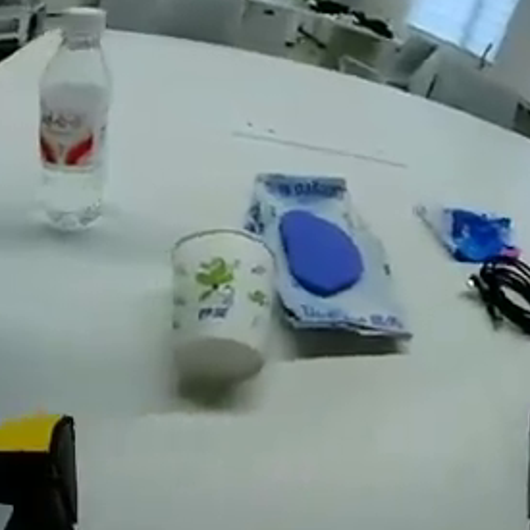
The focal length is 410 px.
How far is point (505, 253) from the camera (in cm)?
49.6
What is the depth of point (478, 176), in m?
0.76
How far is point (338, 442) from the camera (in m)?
0.23
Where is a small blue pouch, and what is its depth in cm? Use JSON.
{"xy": [469, 234], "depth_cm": 50.0}
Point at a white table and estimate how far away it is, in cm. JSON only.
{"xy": [253, 438], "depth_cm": 21.9}
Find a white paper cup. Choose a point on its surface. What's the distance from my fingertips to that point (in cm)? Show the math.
Where the fingertips would meet: at (294, 398), depth ≈ 12.4 cm
White paper cup: at (220, 309), depth ≈ 22.0 cm
Forward = object depth − fingertip depth = 22.0 − 12.4 = 9.6 cm
Right of the fingertips ≈ -4.2 cm
Down from the fingertips ≈ -1.3 cm
Straight-line distance = √(forward² + right² + down²) = √(9.6² + (-4.2)² + (-1.3)²) = 10.6 cm
